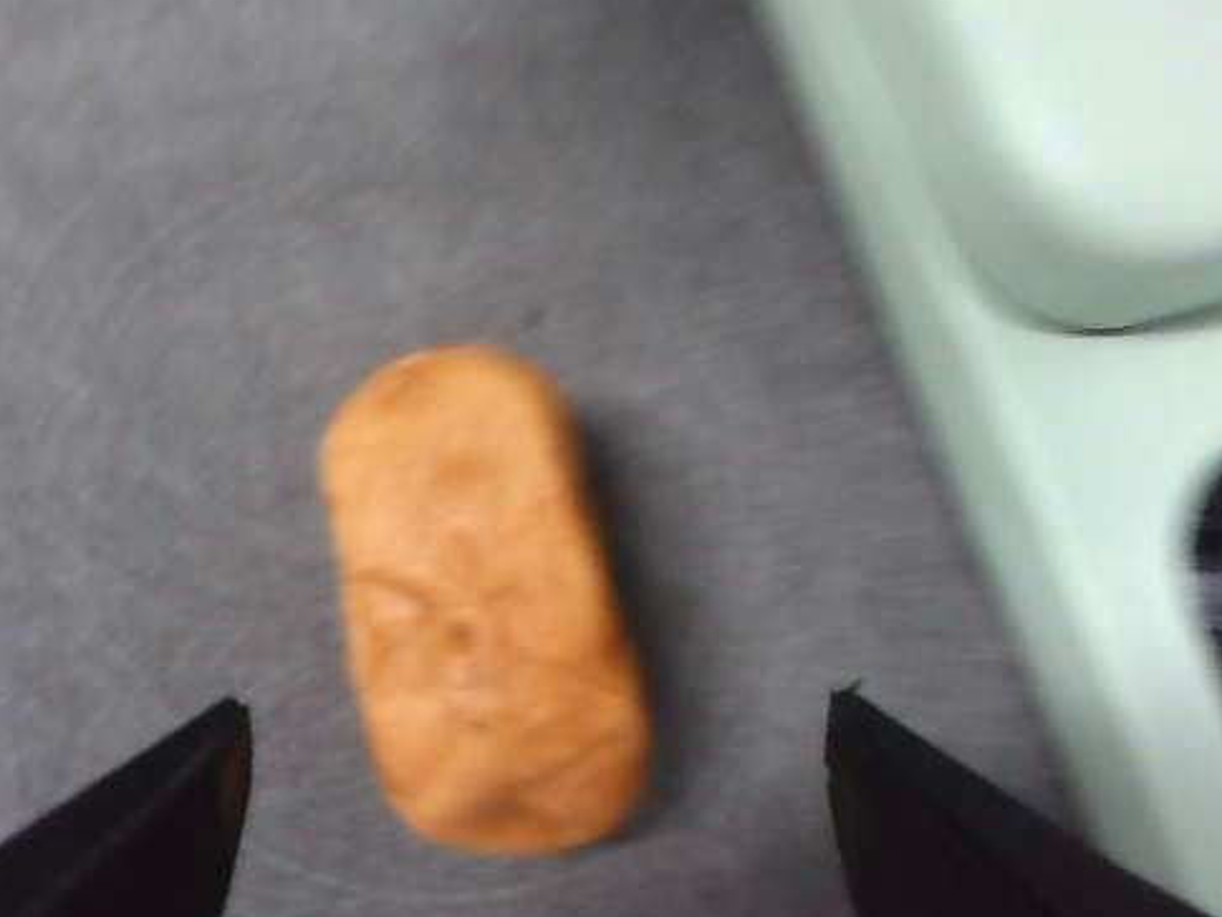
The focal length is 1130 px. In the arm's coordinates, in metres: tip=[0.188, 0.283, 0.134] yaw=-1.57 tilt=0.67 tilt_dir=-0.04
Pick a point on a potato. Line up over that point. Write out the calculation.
Potato: at (480, 592)
Going straight down, the gripper lands at: (525, 761)
Gap right in the image ≈ -0.008 m
Gap up in the image ≈ 0.028 m
Image right, in the arm's axes = (cos(yaw), sin(yaw)) = (cos(-1.57), sin(-1.57)) = (0.001, -1.000)
Image up, in the arm's axes = (-sin(yaw), cos(yaw)) = (1.000, 0.001)
Move = gap right × image right + gap up × image up = -0.008 × (0.001, -1.000) + 0.028 × (1.000, 0.001) = (0.028, 0.008) m
Target = tip + move = (0.188, 0.283) + (0.028, 0.008) = (0.216, 0.291) m
Length of the move = √(0.028² + 0.008²) = 0.029 m
Lined up before moving (within 0.02 m)? 0.029 ≥ 0.02, so no
